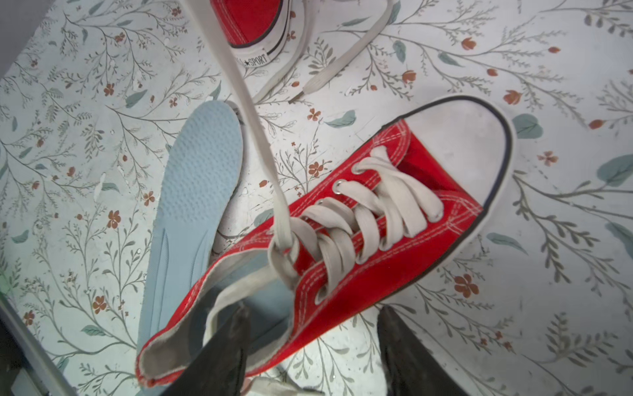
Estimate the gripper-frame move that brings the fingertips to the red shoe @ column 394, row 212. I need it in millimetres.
Right by 45 millimetres, up by 23 millimetres, forward by 46 millimetres.
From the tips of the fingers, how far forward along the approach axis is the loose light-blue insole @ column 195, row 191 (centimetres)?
About 12.3 centimetres.
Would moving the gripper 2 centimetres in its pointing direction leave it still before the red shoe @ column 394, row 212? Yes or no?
Yes.
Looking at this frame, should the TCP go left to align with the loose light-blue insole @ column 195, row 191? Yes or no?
Yes.
